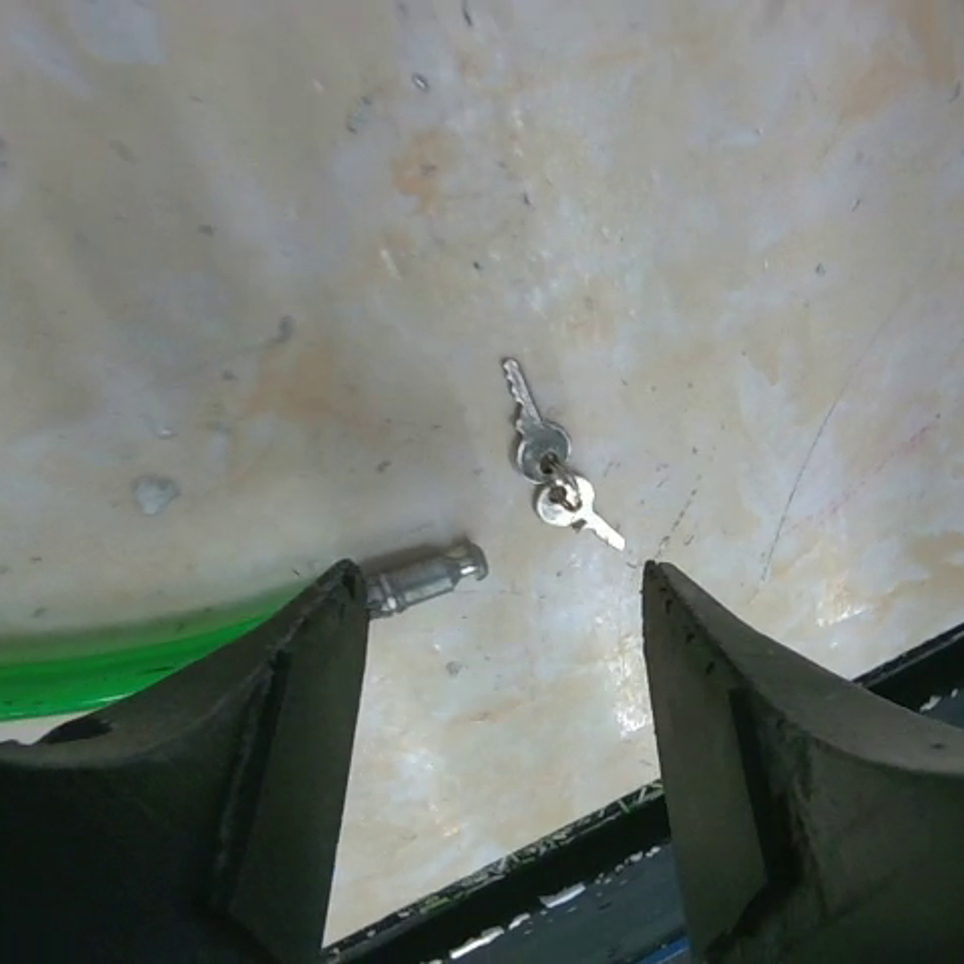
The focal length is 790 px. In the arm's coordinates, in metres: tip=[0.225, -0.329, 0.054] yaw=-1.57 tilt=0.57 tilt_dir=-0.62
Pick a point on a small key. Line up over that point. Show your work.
Small key: at (543, 450)
Spot straight below the gripper: (447, 497)
Offset right in the picture: about 0.024 m
Offset up in the picture: about 0.009 m
Picture right, in the arm's axes = (cos(yaw), sin(yaw)) = (cos(-1.57), sin(-1.57)) = (0.001, -1.000)
Picture up, in the arm's axes = (-sin(yaw), cos(yaw)) = (1.000, 0.001)
Move = offset right * picture right + offset up * picture up = 0.024 * (0.001, -1.000) + 0.009 * (1.000, 0.001) = (0.009, -0.024) m
Goal = tip + move = (0.225, -0.329) + (0.009, -0.024) = (0.234, -0.353) m
Distance to move = sqrt(0.009^2 + (-0.024)^2) = 0.026 m
Already lined up (within 0.02 m)? 0.026 >= 0.02, so no
